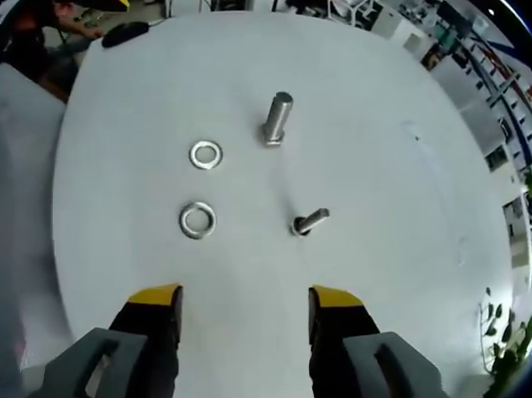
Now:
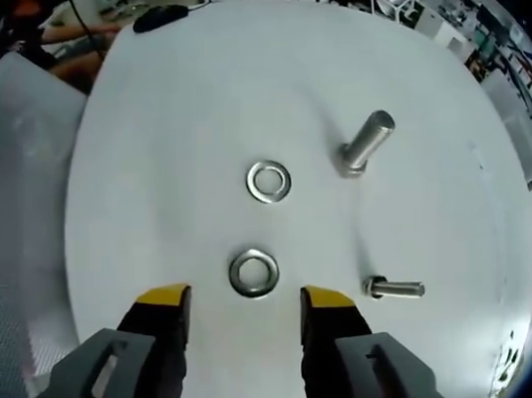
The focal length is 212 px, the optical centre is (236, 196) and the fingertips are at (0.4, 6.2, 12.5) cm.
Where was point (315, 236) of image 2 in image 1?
[243, 190]
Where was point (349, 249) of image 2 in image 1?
[272, 198]
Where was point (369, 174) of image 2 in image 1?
[288, 144]
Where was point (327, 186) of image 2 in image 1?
[252, 155]
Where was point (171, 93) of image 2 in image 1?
[134, 98]
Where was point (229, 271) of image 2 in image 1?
[179, 220]
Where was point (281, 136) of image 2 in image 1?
[215, 122]
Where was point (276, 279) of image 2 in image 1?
[215, 223]
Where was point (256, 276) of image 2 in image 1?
[199, 222]
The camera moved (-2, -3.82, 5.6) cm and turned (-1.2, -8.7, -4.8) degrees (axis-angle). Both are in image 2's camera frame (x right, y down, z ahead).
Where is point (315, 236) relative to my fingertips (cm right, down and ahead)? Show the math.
In image 1: (243, 190)
Lens distortion: small
Without the rotation = (243, 190) rotated by (1.2, 8.7, 4.8) degrees = (276, 187)
Shift in y = 187 − 236 = -49 px
Pixels from centre = 187 − 196 = -9 px
Depth = (focal length × move down − pixels from centre × move ahead) / shift = (212 × (-3.82) − (-9) × 5.6) / (-49) = (-809.84 − (-50.4)) / (-49) = -759.44 / (-49) = 15.5 cm
Right of the camera ≈ 6.1 cm
Down from the camera ≈ 3.1 cm
Offset = (right, down, depth) − fingertips = (6.1, 3.1, 15.5) − (0.4, 6.2, 12.5) = (5.7, -3.1, 3.0) cm
Is that point where the fingertips would close? no
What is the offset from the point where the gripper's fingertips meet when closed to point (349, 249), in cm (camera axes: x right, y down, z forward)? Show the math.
In image 1: (272, 198)
Lens distortion: too large to triangulate
Depth by eye ≈ 14.4 cm
Right of the camera ≈ 8.7 cm
Down from the camera ≈ 4.1 cm
Offset = (right, down, depth) − fingertips = (8.7, 4.1, 14.4) − (0.4, 6.2, 12.5) = (8.3, -2.1, 1.9) cm
Is that point where the fingertips would close? no
